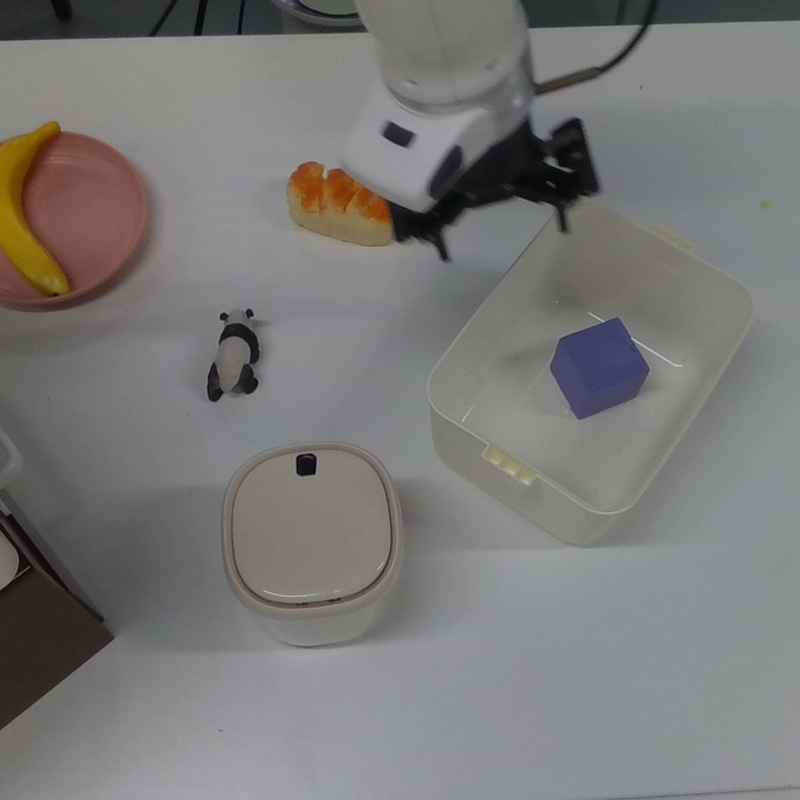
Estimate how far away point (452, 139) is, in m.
0.564
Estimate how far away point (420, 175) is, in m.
0.567
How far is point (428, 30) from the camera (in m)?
0.505
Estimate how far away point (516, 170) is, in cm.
64.2
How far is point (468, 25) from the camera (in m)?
0.507
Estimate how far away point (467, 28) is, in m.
0.508
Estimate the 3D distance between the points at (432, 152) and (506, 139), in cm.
6.6
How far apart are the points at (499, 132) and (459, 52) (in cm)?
7.4
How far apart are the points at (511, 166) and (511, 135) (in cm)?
2.7
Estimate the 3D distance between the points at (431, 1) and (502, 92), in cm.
8.8
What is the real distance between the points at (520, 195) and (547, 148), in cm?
3.8
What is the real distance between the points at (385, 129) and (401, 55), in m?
0.054
